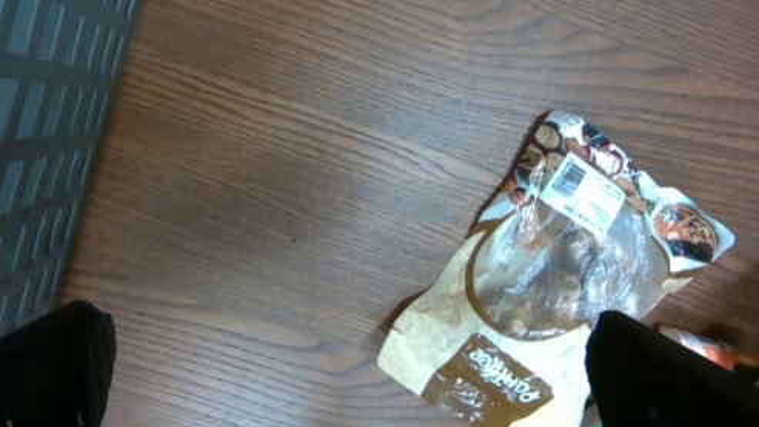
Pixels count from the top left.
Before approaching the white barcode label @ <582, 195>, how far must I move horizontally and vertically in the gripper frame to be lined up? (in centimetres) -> Right 16.3cm, down 10.4cm.
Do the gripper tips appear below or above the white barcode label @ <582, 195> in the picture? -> Below.
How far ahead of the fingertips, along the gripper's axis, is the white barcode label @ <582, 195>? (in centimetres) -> 22.8cm.
